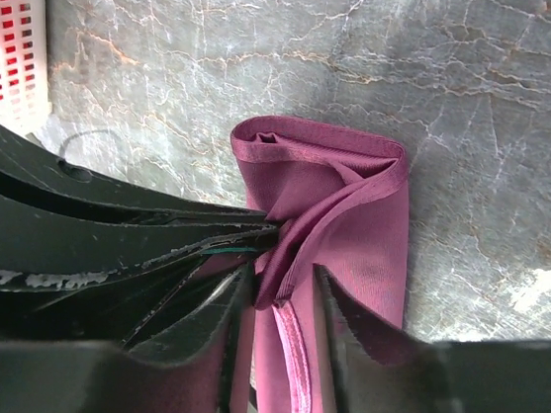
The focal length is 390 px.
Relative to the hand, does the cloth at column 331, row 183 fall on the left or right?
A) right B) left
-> A
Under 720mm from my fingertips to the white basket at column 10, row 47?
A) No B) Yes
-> B
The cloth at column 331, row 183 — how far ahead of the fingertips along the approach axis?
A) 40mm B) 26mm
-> B
